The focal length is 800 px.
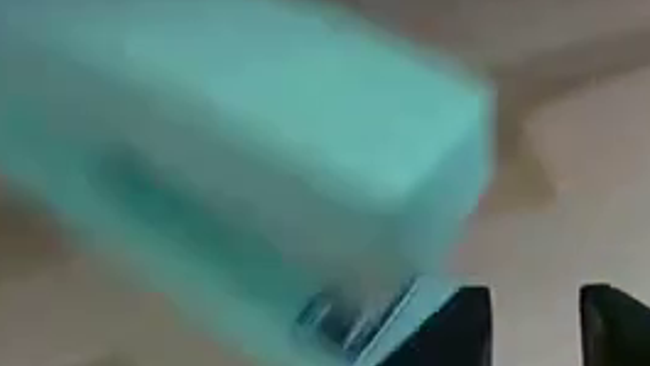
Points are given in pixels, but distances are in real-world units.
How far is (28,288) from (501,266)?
9.7 cm

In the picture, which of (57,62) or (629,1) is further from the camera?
(629,1)

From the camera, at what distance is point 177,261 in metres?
0.140

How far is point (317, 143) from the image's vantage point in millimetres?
117

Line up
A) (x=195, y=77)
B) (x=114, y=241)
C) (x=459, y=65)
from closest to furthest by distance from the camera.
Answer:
(x=195, y=77) < (x=114, y=241) < (x=459, y=65)

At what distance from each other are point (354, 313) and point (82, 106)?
5.7 centimetres

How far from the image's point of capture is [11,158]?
15.9 cm

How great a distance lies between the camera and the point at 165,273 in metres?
0.142

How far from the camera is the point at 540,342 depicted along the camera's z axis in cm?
16.5

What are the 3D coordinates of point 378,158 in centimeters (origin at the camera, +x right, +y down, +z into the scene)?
(0.8, -0.4, 11.5)

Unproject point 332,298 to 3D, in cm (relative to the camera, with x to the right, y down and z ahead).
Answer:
(0.2, 1.9, 13.3)

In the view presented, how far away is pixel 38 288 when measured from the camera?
0.159 metres

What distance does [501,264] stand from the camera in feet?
0.581

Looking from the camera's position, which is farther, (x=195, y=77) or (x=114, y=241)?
(x=114, y=241)

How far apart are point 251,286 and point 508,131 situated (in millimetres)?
97

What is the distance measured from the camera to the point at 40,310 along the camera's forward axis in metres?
0.156

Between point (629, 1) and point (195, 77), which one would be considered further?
point (629, 1)

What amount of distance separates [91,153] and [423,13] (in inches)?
4.58

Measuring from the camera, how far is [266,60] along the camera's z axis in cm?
12.9

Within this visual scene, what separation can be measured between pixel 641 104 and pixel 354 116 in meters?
0.132

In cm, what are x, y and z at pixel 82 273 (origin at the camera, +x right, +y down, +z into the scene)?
(-4.6, 1.8, 16.2)

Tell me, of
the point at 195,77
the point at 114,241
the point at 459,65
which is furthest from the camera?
the point at 459,65
